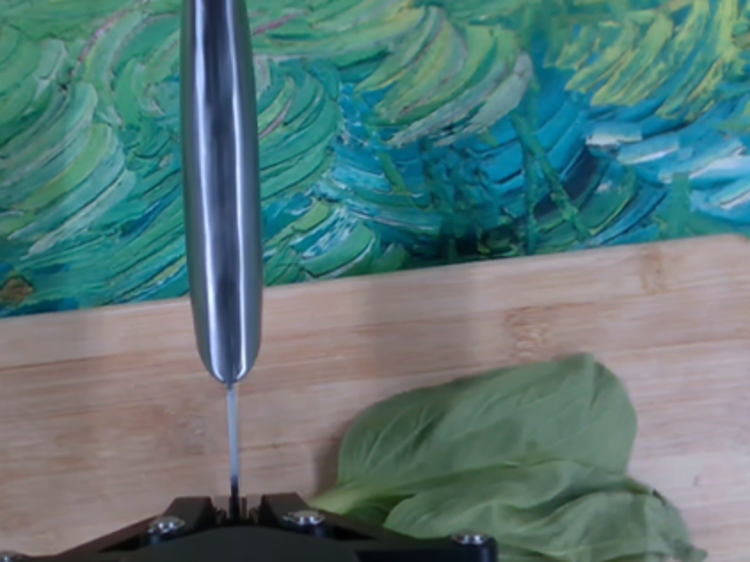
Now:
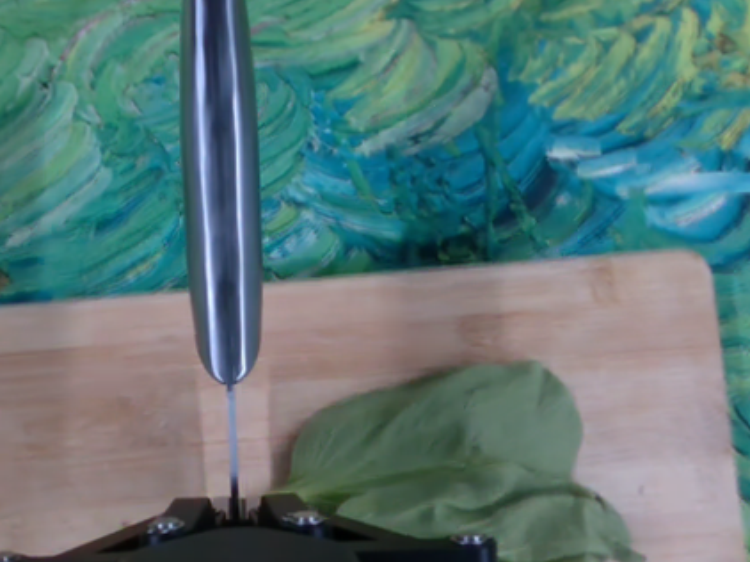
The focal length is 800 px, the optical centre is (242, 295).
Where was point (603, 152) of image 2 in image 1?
[644, 137]
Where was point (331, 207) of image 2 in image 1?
[365, 203]
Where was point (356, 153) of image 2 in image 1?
[388, 146]
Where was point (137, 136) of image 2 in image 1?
[160, 136]
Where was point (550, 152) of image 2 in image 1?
[590, 139]
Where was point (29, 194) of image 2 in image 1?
[51, 200]
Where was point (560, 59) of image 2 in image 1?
[596, 44]
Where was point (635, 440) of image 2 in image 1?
[691, 433]
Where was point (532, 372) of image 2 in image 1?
[584, 366]
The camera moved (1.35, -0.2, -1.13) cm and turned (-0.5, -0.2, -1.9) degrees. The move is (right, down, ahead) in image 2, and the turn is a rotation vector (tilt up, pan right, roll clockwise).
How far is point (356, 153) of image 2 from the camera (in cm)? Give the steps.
In image 1: (388, 146)
Lens distortion: small
Corrected for the turn = (388, 146) rotated by (0.5, 0.2, 1.9) degrees = (396, 144)
Shift in x = 396 - 356 = 40 px
Pixels from centre = 396 - 242 = 154 px
Depth = (focal length * move right - pixels from centre * move ahead) / shift = (800 * 1.35 - 154 * (-1.13)) / 40 = (1080 - (-174.02)) / 40 = 1254.02 / 40 = 31.4 cm
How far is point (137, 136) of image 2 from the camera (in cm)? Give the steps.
In image 1: (160, 136)
Lens distortion: small
Corrected for the turn = (160, 136) rotated by (0.5, 0.2, 1.9) degrees = (168, 126)
Shift in x = 168 - 137 = 31 px
Pixels from centre = 168 - 242 = -74 px
Depth = (focal length * move right - pixels from centre * move ahead) / shift = (800 * 1.35 - (-74) * (-1.13)) / 31 = (1080 - 83.62) / 31 = 996.38 / 31 = 32.1 cm
